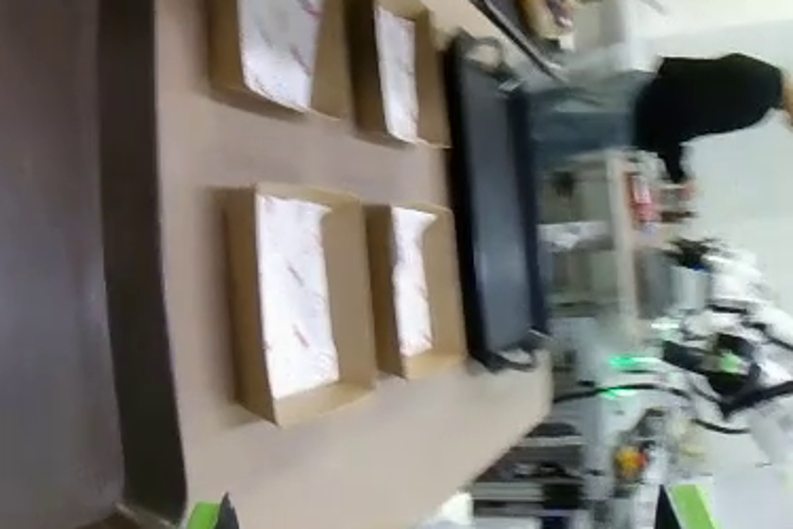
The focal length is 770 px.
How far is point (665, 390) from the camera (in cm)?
269.1
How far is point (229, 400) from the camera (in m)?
0.44
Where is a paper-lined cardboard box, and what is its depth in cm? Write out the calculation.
Pixel: (269, 299)
Edges: (292, 186), (309, 418)
Apparent span = sqrt((309 - 292)**2 + (418 - 186)**2) = 233 px
Actual span ~ 15.5 cm
Distance from the camera = focal length * actual span / apparent span = 770 * 15.5 / 233 = 51.2 cm
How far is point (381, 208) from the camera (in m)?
0.62
